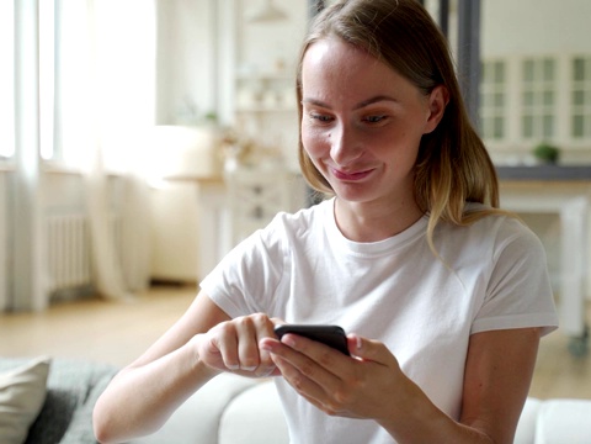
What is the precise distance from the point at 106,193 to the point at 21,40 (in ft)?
4.05

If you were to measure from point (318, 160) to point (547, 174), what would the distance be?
109cm

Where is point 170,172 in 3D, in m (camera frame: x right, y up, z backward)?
(-0.90, 0.36, -6.05)

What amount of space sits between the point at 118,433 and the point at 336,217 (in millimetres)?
383

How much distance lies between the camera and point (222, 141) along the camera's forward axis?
6141mm

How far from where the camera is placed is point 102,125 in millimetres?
5906

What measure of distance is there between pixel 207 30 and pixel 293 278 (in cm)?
604

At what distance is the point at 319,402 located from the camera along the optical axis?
2.65 ft

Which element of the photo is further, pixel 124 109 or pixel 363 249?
pixel 124 109

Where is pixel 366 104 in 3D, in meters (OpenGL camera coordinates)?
(0.08, 0.13, -0.91)

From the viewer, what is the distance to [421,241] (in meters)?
1.02

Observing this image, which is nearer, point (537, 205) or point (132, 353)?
point (537, 205)

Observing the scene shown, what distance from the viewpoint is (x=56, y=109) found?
5712 millimetres

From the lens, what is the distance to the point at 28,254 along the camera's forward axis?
523 centimetres

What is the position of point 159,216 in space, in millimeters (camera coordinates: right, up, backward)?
(-1092, 44, -6780)

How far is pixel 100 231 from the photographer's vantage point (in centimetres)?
578

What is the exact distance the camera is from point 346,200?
38.2 inches

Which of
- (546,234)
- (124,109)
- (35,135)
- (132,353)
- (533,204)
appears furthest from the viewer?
(124,109)

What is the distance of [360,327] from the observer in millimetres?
984

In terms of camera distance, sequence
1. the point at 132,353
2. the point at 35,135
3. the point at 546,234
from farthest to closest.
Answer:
the point at 35,135, the point at 132,353, the point at 546,234

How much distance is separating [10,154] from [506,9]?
154 inches

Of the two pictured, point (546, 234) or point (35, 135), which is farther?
point (35, 135)

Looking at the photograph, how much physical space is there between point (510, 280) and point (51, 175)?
496cm
